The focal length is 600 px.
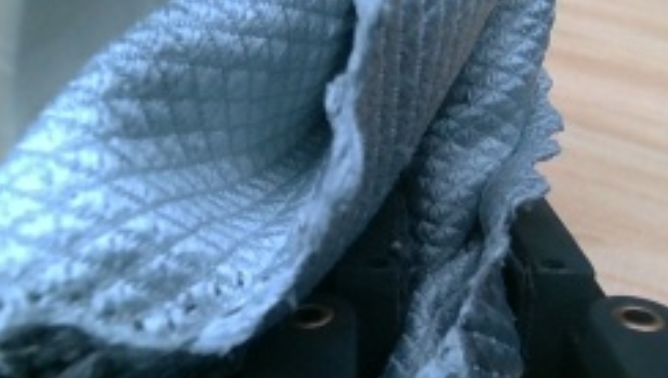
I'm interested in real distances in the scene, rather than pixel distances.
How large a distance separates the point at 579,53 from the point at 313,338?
0.826ft

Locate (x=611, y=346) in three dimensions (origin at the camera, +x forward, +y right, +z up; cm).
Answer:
(6.4, 3.2, -1.8)

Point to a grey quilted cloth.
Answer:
(291, 121)

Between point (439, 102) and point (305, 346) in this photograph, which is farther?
point (439, 102)

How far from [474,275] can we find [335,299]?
0.067ft

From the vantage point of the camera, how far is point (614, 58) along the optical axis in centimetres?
27.1

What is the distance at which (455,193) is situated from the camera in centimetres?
9.2

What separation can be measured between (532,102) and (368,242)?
1.45 inches

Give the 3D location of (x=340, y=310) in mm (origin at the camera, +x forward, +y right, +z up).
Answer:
(74, 1, -15)

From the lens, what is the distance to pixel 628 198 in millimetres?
219

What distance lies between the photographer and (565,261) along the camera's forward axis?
7.7 centimetres

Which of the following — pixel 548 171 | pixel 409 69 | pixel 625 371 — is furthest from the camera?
pixel 548 171

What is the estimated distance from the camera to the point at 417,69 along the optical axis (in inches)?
3.26

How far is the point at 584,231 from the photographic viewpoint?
21.2 cm

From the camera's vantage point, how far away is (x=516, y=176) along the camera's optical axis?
0.090 metres

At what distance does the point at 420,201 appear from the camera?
0.093m

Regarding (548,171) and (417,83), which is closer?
(417,83)

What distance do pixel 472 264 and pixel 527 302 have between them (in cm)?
1.2
